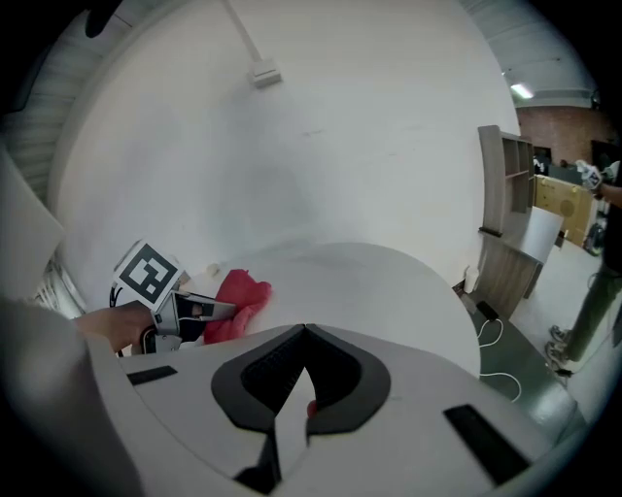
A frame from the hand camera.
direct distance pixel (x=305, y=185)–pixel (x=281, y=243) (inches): 8.7
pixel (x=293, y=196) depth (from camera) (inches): 18.5
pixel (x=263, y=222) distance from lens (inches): 19.6
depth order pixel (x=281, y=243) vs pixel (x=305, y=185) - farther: pixel (x=281, y=243)
